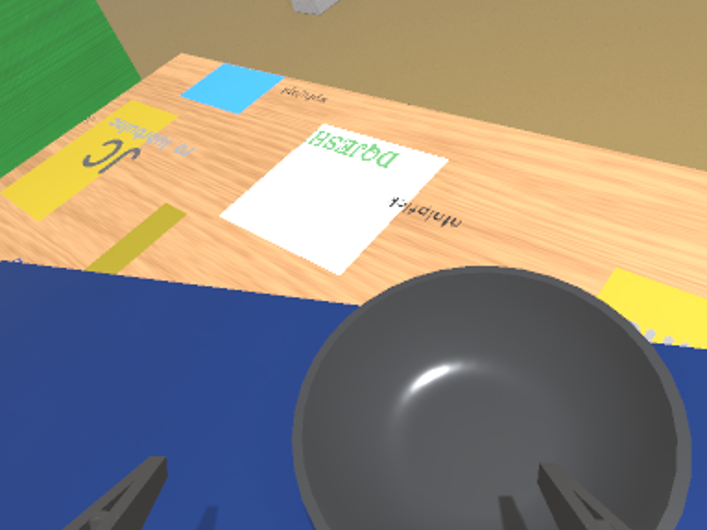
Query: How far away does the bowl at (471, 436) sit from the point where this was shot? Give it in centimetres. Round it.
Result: 17 cm
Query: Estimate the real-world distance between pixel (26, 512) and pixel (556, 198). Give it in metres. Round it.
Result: 0.24 m
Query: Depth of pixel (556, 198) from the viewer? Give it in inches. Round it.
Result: 9 in
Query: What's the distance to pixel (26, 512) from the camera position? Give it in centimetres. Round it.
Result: 19 cm
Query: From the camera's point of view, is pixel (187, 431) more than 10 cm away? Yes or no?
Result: Yes
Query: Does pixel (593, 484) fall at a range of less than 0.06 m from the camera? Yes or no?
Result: No
